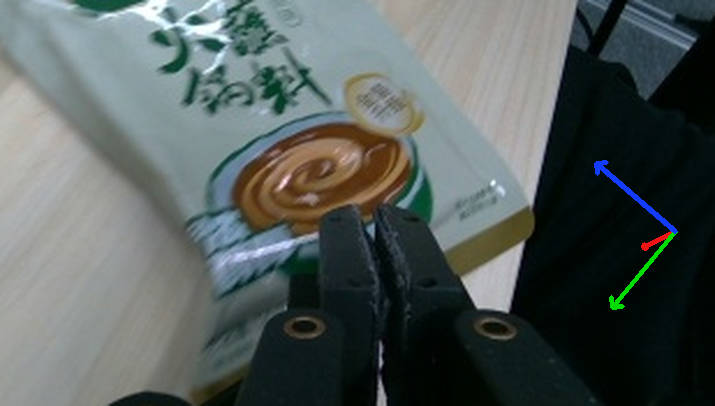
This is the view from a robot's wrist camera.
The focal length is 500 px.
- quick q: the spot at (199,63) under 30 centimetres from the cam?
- yes
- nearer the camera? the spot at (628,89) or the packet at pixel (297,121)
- the packet at pixel (297,121)
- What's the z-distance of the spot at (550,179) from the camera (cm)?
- 27.7 centimetres
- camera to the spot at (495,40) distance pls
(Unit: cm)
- 20.9 centimetres
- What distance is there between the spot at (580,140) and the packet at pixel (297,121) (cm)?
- 19.6 centimetres
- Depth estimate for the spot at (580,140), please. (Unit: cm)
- 29.1 centimetres
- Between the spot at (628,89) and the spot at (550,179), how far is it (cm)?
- 9.1 centimetres
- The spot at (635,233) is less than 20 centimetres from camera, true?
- no
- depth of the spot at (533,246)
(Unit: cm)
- 26.4 centimetres
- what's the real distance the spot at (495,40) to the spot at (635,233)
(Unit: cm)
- 13.3 centimetres
